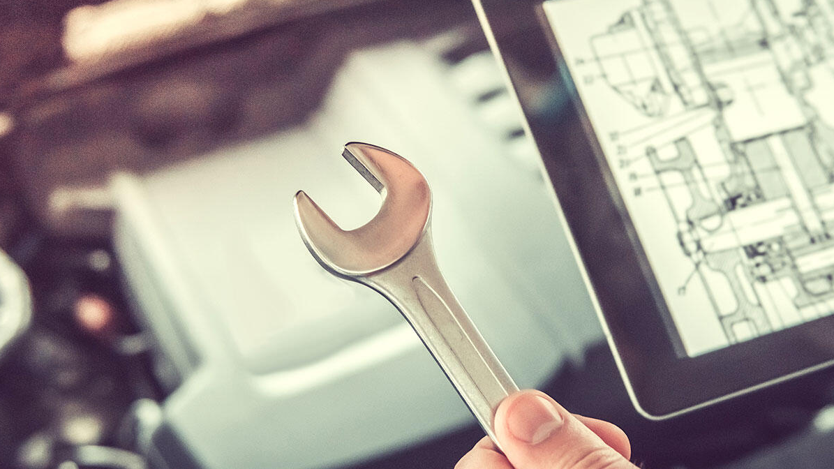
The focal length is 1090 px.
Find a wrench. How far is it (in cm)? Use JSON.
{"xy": [408, 273], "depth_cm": 38.0}
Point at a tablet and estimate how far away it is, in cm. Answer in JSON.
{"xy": [800, 142], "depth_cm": 44.9}
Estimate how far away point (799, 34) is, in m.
0.466
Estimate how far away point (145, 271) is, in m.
0.534
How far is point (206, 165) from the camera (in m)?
0.586
